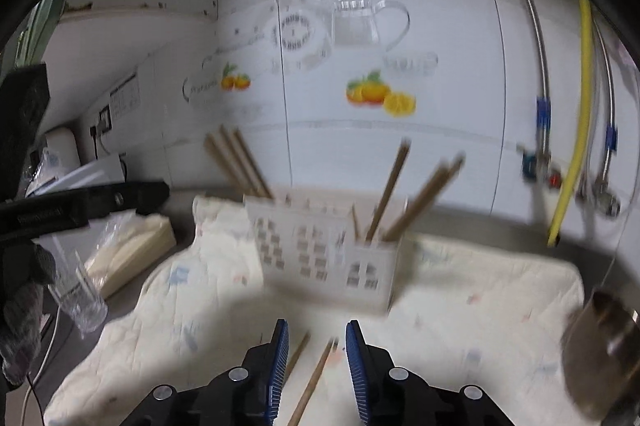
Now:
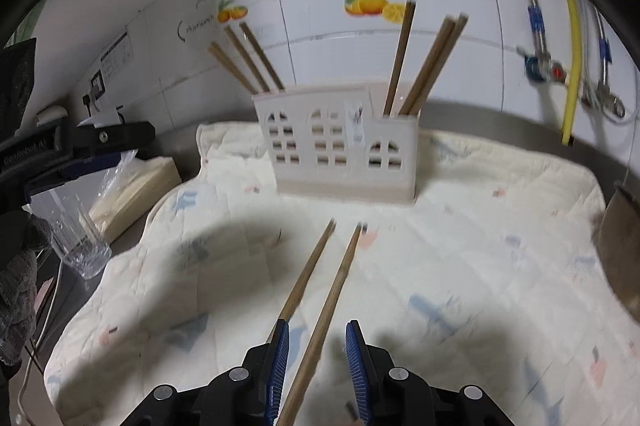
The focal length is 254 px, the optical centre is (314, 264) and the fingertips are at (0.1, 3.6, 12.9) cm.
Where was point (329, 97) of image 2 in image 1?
[315, 218]
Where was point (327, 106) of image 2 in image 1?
[312, 225]
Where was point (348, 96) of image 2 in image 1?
[332, 222]
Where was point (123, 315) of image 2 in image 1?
[121, 388]
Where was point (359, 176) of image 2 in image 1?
[338, 290]
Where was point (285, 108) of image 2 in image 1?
[273, 218]
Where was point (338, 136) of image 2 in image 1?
[321, 254]
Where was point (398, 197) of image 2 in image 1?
[372, 310]
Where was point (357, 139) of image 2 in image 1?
[338, 261]
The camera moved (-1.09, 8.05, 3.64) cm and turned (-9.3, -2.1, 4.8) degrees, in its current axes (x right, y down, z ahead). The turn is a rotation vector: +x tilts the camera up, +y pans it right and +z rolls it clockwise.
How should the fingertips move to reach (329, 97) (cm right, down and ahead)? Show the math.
Match in image 1: (315, 218)
Lens distortion: too large to triangulate
Depth ~ 22.0 cm
Right of the camera ~ 1.5 cm
Down from the camera ~ -17.2 cm
From the fingertips = (right, down, depth) - fingertips = (1.5, -17.2, 22.0) - (0.1, 3.6, 12.9) = (1.4, -20.8, 9.1) cm
If I closed now, would that point be between the fingertips? no
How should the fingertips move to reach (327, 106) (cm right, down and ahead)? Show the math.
Match in image 1: (312, 225)
Lens distortion: too large to triangulate
Depth ~ 22.9 cm
Right of the camera ~ 1.3 cm
Down from the camera ~ -16.6 cm
From the fingertips = (right, down, depth) - fingertips = (1.3, -16.6, 22.9) - (0.1, 3.6, 12.9) = (1.2, -20.2, 10.0) cm
If I closed now, would that point be between the fingertips? no
